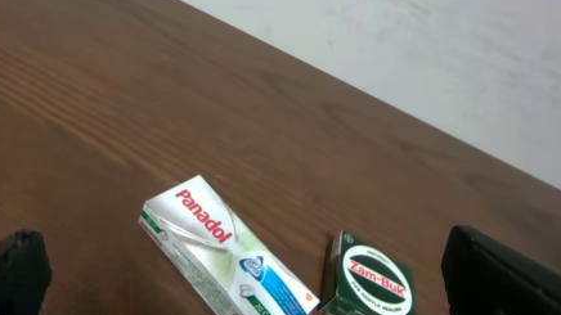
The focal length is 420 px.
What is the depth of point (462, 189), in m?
0.491
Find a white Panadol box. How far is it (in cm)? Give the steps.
Position in the image: (260, 300)
Endpoints: (196, 288), (252, 234)
Apparent size = sqrt((252 - 196)^2 + (288 - 234)^2) = 78 px
Actual size: about 4.9 cm
Distance = focal length * actual size / apparent size = 420 * 4.9 / 78 = 26.4 cm
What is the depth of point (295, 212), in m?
0.358
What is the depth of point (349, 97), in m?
0.575
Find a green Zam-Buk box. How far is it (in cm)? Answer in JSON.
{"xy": [368, 301], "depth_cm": 28.0}
